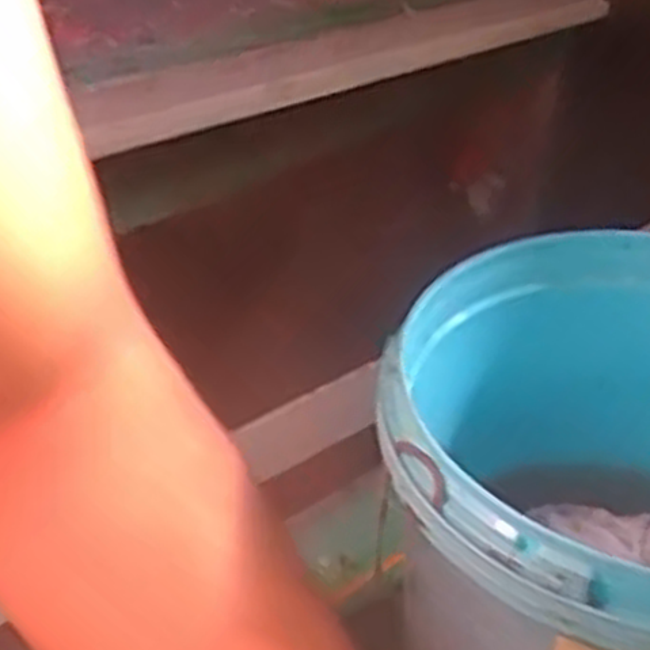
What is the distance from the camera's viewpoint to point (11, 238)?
29.3 centimetres

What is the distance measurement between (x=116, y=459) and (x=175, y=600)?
0.045 metres

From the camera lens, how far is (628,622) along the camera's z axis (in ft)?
0.865

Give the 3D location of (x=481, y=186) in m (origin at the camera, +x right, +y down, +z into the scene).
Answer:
(0.237, -0.208, 1.608)

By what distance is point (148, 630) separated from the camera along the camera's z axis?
309 millimetres

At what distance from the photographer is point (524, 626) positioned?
0.301 m

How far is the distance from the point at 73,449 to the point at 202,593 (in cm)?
5.6

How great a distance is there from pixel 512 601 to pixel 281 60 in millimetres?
897

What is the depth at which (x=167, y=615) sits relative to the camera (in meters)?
0.308

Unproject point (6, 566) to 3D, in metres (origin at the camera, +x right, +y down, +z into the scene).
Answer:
(-0.096, 0.073, 0.329)

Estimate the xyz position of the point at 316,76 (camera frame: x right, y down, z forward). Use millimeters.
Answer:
(-7, -252, 1098)

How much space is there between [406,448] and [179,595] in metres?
0.077

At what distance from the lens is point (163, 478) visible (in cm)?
32.1

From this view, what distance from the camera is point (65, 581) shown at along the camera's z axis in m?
0.320

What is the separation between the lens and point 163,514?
316 millimetres

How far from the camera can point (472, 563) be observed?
0.942 feet
